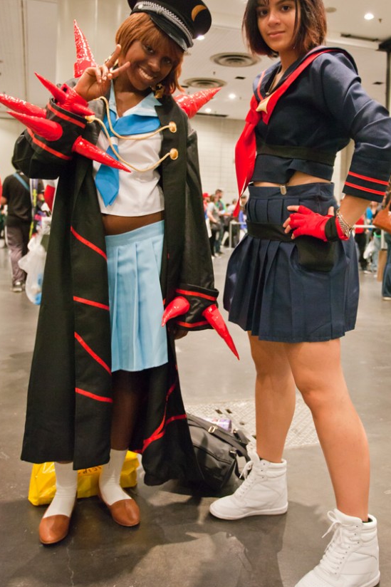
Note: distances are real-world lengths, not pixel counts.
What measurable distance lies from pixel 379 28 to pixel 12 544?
10281 mm

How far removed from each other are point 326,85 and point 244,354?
283 centimetres

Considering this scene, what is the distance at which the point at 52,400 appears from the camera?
5.24 feet

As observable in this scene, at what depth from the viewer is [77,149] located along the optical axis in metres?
1.48

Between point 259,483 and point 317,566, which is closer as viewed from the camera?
point 317,566

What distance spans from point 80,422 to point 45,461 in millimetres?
172

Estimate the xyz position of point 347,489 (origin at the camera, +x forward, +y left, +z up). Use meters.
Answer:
(1.43, -0.41, -0.53)

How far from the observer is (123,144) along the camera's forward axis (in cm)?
157

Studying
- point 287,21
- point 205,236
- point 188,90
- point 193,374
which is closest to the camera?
point 287,21

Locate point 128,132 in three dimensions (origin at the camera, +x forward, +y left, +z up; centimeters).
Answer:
(156, 20, 48)

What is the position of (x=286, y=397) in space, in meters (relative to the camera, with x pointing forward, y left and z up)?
(1.72, -0.30, -0.33)

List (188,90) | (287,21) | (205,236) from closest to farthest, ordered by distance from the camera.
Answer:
1. (287,21)
2. (205,236)
3. (188,90)

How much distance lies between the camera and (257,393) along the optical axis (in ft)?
5.76

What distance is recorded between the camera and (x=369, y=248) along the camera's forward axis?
974 centimetres

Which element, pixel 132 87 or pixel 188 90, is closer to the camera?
pixel 132 87

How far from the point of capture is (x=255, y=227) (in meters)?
1.55

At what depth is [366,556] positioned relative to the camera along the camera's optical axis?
144 cm

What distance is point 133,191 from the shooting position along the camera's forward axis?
1592mm

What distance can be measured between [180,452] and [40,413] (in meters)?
0.48

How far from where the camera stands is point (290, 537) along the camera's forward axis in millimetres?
1693

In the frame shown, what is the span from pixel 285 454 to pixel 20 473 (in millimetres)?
1080

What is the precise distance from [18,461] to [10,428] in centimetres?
35

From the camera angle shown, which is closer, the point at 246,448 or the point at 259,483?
the point at 259,483
